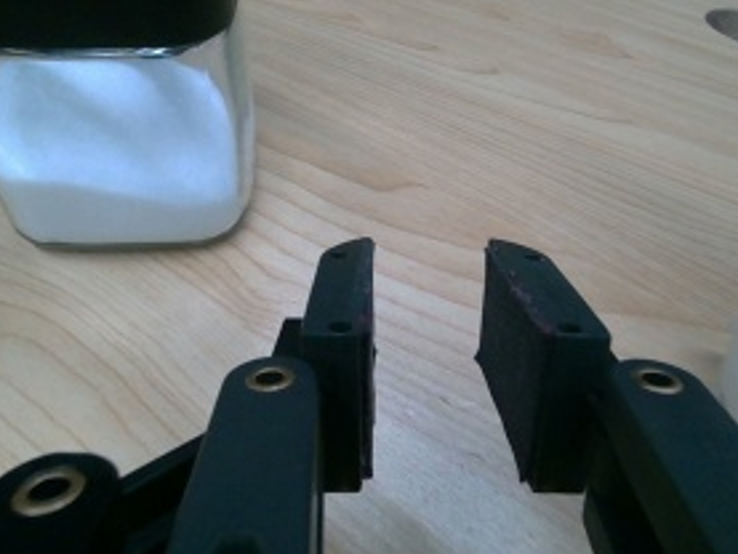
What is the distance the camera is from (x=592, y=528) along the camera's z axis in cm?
7.5

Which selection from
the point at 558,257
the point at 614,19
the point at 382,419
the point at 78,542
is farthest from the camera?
the point at 614,19

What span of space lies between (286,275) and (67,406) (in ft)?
0.219

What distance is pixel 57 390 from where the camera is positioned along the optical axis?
5.75 inches

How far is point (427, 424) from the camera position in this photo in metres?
0.145

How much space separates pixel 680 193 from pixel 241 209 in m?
0.162

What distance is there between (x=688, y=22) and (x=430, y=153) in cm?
21.2

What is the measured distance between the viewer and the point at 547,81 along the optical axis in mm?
266

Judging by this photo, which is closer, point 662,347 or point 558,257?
point 662,347

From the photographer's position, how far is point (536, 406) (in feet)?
0.255

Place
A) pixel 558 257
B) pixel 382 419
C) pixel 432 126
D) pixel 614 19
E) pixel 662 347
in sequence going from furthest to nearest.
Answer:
pixel 614 19, pixel 432 126, pixel 558 257, pixel 662 347, pixel 382 419

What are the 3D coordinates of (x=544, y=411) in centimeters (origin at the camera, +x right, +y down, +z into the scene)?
(2.4, 1.8, 7.7)

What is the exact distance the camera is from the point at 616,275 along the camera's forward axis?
7.26 inches

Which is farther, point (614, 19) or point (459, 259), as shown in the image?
point (614, 19)

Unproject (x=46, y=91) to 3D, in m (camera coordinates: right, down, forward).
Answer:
(-0.080, -0.046, 0.144)

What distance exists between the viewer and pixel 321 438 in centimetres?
6.9

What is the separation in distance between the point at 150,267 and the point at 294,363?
0.116 metres

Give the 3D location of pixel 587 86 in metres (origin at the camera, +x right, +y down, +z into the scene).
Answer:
(0.102, -0.089, 0.266)

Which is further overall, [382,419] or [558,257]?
[558,257]

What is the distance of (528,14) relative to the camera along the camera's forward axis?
314 millimetres

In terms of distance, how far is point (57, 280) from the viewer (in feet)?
0.556
